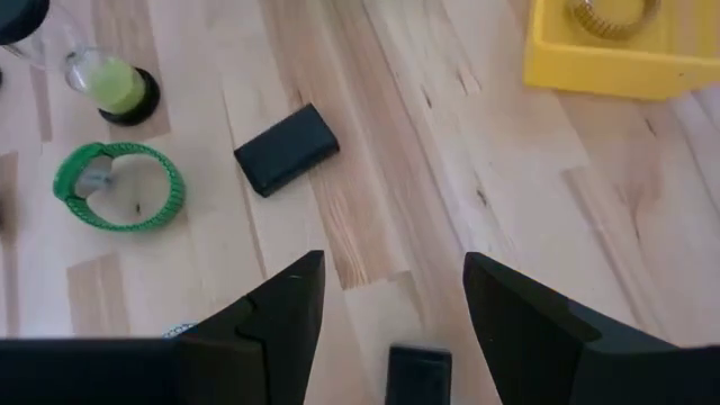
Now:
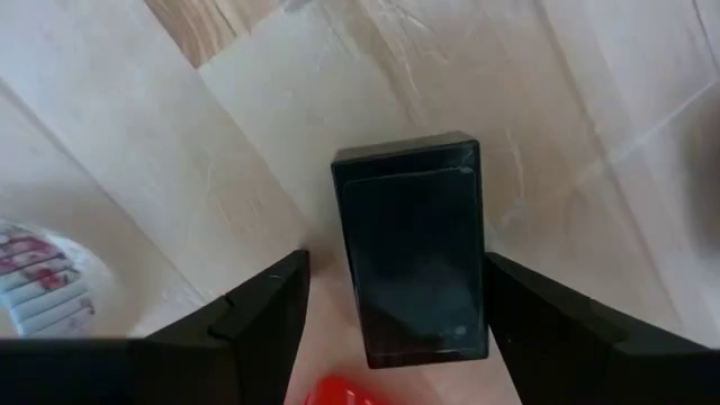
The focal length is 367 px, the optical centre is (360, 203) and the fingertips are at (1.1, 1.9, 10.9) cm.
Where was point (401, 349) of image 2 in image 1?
out of view
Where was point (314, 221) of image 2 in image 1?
[374, 364]
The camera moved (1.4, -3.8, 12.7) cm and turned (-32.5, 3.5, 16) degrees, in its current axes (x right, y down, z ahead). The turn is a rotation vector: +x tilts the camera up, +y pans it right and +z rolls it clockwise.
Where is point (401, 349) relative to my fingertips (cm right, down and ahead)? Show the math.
Same point in image 1: out of view, so can't triangulate
Estimated depth ≈ 9.7 cm
Right of the camera = (x − centre x) × depth / focal length = (401 − 360) × 9.7 / 367 = 1.1 cm
Down from the camera = (y − centre y) × depth / focal length = (349 − 203) × 9.7 / 367 = 3.9 cm
From the fingertips = (right, down, depth) − fingertips = (1.1, 3.9, 9.7) − (1.1, 1.9, 10.9) = (0.0, 2.0, -1.2) cm
Would closing now pinch that exact spot? maybe
